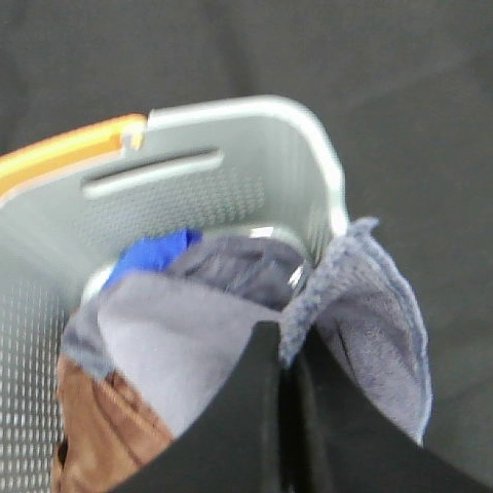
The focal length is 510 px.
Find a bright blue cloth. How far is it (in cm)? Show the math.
Position in the image: (150, 254)
Edge pixels: (115, 265), (199, 240)
Span in pixels = √((199 − 115)² + (265 − 240)²) = 88 px
Real span ≈ 7.8 cm
Distance = focal length × real span / span in pixels = 510 × 7.8 / 88 = 45.2 cm
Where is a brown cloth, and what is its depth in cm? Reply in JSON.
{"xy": [115, 433], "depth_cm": 39.8}
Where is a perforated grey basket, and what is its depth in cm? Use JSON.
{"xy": [248, 164], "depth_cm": 41.1}
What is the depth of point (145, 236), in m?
0.475
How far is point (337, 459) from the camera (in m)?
0.065
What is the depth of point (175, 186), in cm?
41.5
